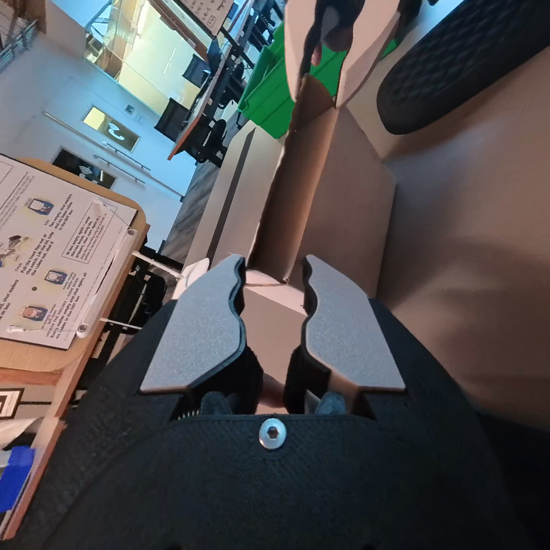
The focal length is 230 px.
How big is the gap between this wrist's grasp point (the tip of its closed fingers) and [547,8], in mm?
284

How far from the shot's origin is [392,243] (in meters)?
0.214

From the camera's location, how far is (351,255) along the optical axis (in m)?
0.178

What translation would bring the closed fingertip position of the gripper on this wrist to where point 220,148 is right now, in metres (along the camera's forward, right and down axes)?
(2.775, -0.686, -1.590)

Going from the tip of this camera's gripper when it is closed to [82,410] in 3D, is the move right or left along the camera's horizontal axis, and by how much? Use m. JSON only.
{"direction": "left", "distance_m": 0.047}

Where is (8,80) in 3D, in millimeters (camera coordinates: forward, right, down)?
(3441, -3975, -2903)

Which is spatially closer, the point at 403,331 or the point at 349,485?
the point at 349,485

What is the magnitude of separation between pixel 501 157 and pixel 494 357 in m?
0.150

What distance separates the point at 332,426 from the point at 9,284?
542 millimetres

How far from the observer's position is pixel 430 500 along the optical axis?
0.133 feet

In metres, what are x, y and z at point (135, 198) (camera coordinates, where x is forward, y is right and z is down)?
(4.358, -2.637, -1.453)

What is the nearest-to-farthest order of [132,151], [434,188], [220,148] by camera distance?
[434,188] → [220,148] → [132,151]

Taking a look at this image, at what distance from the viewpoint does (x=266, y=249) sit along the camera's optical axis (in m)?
0.153

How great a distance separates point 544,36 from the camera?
0.586 ft

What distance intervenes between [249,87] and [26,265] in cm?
53.9

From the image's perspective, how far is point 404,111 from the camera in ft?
0.798

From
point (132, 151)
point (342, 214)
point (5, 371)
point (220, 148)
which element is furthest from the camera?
point (132, 151)

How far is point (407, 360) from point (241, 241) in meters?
0.407

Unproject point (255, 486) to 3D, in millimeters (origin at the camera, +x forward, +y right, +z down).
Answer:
(42, -4, 39)

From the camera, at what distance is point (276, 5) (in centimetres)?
360.5

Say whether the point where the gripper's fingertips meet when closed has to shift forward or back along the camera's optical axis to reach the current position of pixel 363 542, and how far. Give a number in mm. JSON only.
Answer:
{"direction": "back", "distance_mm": 107}

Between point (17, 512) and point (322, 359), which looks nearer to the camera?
point (322, 359)

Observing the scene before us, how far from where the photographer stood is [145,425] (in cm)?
5.4

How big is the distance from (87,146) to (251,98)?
5.125 meters

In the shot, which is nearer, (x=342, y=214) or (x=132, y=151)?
(x=342, y=214)

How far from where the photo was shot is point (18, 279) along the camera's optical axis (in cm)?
37.5

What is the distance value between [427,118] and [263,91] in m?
0.313
